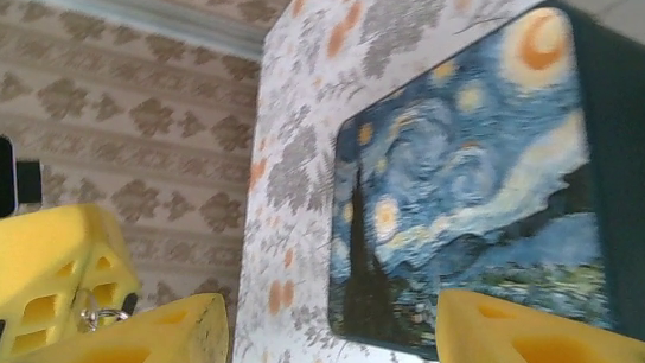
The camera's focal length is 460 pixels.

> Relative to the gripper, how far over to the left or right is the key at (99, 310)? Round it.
8 cm left.
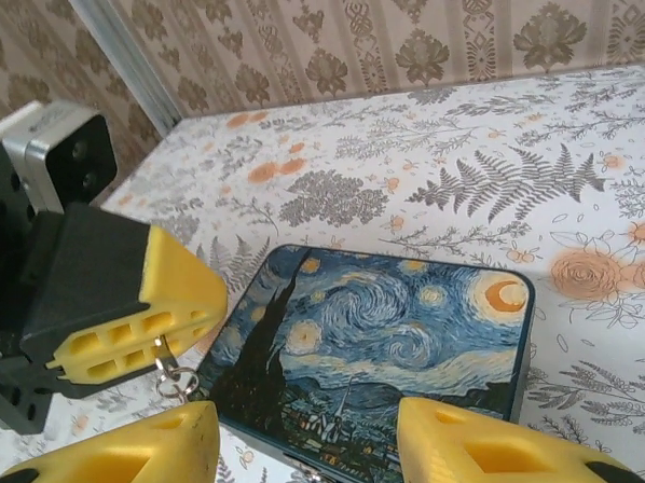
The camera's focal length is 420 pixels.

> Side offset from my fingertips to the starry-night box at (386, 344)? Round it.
4 cm right.
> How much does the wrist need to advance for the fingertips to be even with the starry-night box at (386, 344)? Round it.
11 cm.
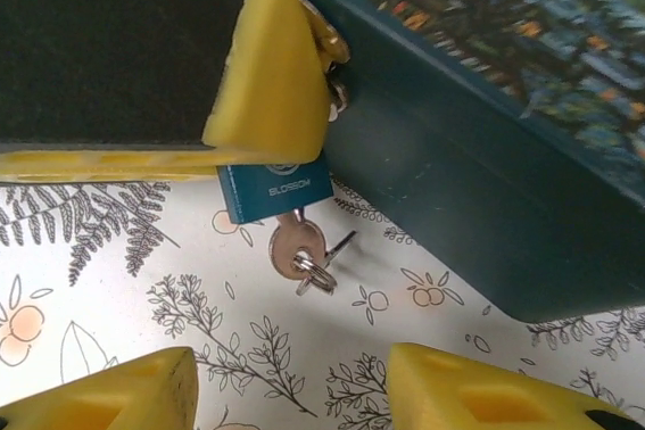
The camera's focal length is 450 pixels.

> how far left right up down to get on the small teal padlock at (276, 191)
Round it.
0 cm left / 3 cm up.
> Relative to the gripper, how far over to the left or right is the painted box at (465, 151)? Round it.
3 cm right.
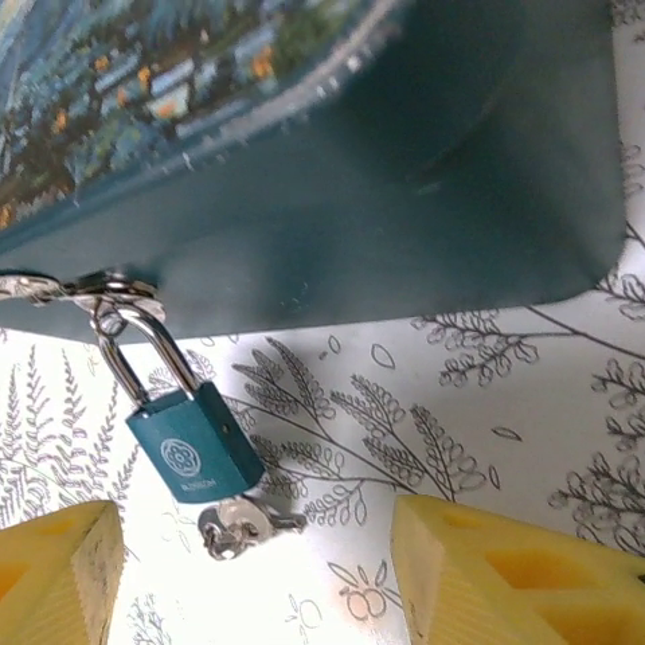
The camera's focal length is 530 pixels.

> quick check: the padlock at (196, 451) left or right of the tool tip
Left.
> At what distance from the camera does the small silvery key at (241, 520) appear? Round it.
12 cm.
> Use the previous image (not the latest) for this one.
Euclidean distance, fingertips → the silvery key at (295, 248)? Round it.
4 cm.
